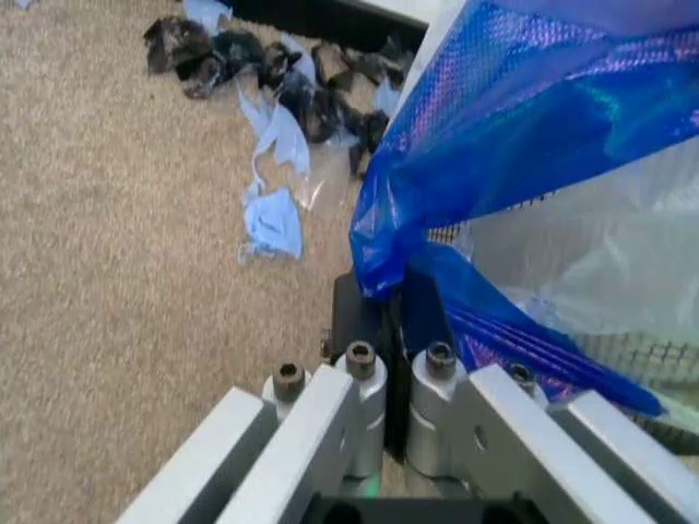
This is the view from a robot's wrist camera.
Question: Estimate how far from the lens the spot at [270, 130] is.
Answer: 35.6cm

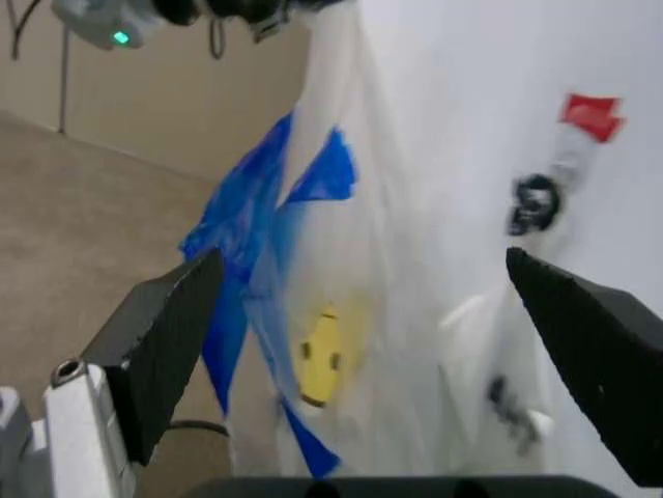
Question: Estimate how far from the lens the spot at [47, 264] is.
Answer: 104.6cm

